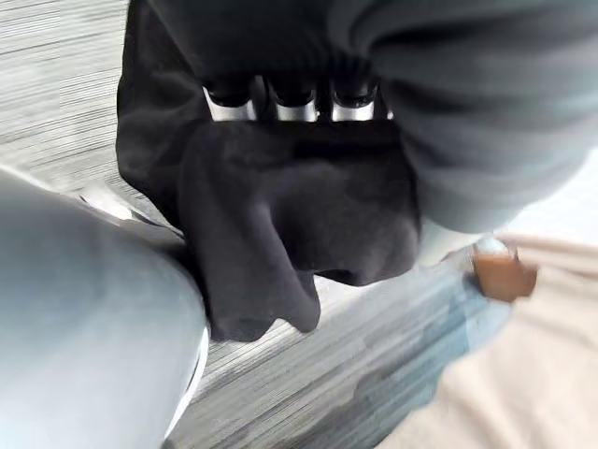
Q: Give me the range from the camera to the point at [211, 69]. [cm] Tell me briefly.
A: 7.8 centimeters, roughly.
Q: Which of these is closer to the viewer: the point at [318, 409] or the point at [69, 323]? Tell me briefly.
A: Going with the point at [69, 323].
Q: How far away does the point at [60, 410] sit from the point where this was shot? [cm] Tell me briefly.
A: The depth is 6.7 centimeters.
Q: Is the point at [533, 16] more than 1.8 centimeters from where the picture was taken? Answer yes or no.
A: yes
